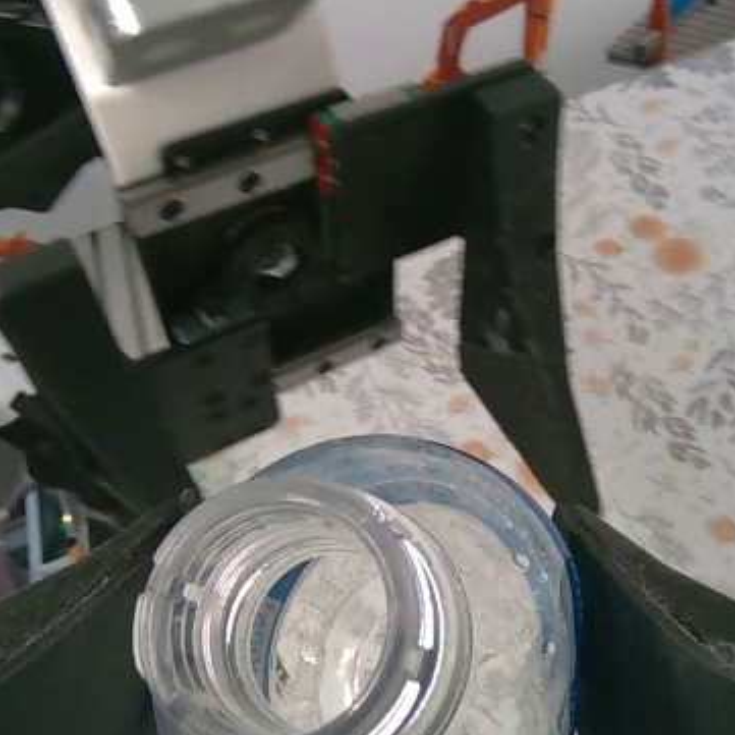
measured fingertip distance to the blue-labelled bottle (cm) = 5
